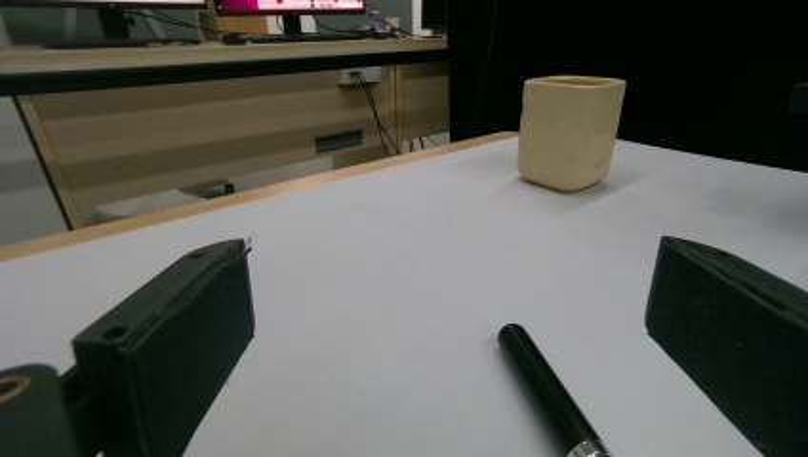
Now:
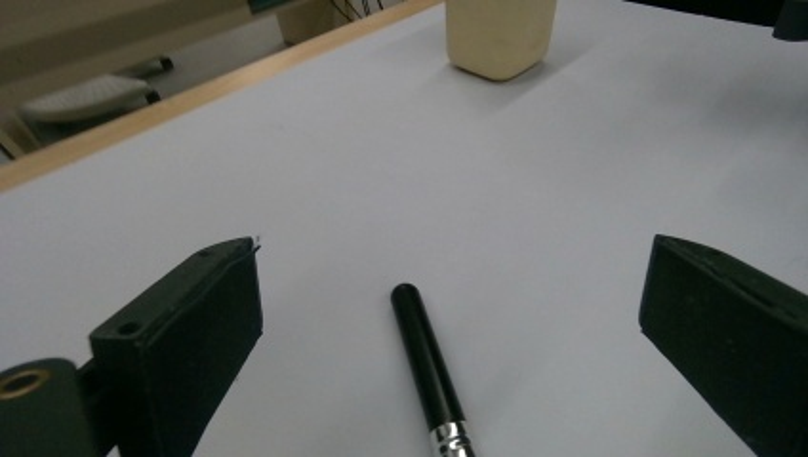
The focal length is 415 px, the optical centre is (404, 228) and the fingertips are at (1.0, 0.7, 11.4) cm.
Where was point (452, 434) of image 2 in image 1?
[593, 453]
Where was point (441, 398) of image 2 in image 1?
[573, 420]
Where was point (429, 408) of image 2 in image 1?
[559, 429]
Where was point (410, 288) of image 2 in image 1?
[517, 327]
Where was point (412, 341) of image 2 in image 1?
[527, 370]
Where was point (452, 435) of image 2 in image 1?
[593, 453]
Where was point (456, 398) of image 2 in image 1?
[586, 420]
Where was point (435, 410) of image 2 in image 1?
[567, 431]
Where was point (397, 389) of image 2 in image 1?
[513, 418]
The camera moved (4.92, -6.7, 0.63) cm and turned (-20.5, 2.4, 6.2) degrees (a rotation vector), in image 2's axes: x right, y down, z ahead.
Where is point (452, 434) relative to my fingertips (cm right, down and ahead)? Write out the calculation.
Same point in image 1: (593, 453)
Lens distortion: small
Without the rotation = (593, 453) rotated by (20.5, -2.4, -6.2) degrees = (567, 267)
Parallax in y = 267 - 434 = -167 px
Pixels from centre = 267 - 228 = 39 px
Depth = (focal length * move down - pixels from centre * move ahead) / parallax = (415 * (-6.7) - 39 * 0.63) / (-167) = (-2780.5 - 24.57) / (-167) = -2805.07 / (-167) = 16.8 cm
Right of the camera = (x - centre x) * depth / focal length = (452 - 404) * 16.8 / 415 = 1.9 cm
Down from the camera = (y - centre y) * depth / focal length = (434 - 228) * 16.8 / 415 = 8.3 cm
From the fingertips = (right, down, depth) - fingertips = (1.9, 8.3, 16.8) - (1.0, 0.7, 11.4) = (0.9, 7.6, 5.4) cm
If I closed now, would that point be between the fingertips? no
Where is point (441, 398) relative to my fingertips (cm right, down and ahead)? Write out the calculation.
Same point in image 1: (573, 420)
Lens distortion: small
Without the rotation = (573, 420) rotated by (20.5, -2.4, -6.2) degrees = (550, 242)
Parallax in y = 242 - 398 = -156 px
Pixels from centre = 242 - 228 = 14 px
Depth = (focal length * move down - pixels from centre * move ahead) / parallax = (415 * (-6.7) - 14 * 0.63) / (-156) = (-2780.5 - 8.82) / (-156) = -2789.32 / (-156) = 17.9 cm
Right of the camera = (x - centre x) * depth / focal length = (441 - 404) * 17.9 / 415 = 1.6 cm
Down from the camera = (y - centre y) * depth / focal length = (398 - 228) * 17.9 / 415 = 7.3 cm
From the fingertips = (right, down, depth) - fingertips = (1.6, 7.3, 17.9) - (1.0, 0.7, 11.4) = (0.6, 6.6, 6.5) cm
If I closed now, would that point be between the fingertips? no
